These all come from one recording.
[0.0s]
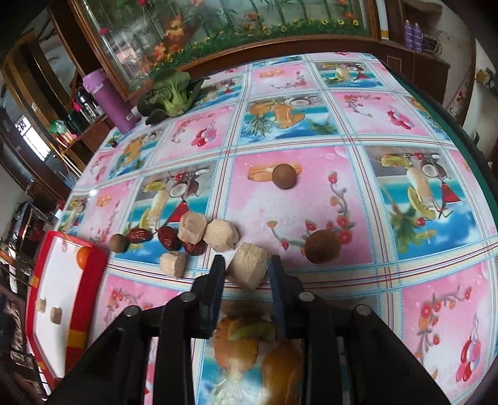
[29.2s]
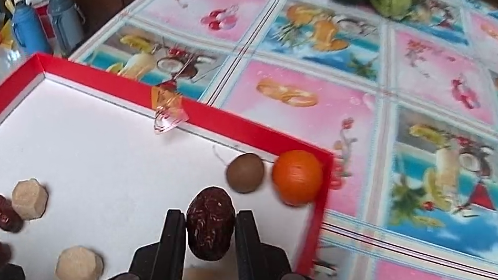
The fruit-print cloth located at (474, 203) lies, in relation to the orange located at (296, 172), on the right side of it in the image.
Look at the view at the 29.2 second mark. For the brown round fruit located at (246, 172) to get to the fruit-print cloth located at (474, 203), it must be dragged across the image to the right.
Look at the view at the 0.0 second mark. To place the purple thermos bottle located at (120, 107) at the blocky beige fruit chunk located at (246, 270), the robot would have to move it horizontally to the right in the image.
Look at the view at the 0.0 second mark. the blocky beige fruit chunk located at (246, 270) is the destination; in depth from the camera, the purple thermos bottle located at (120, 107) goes closer
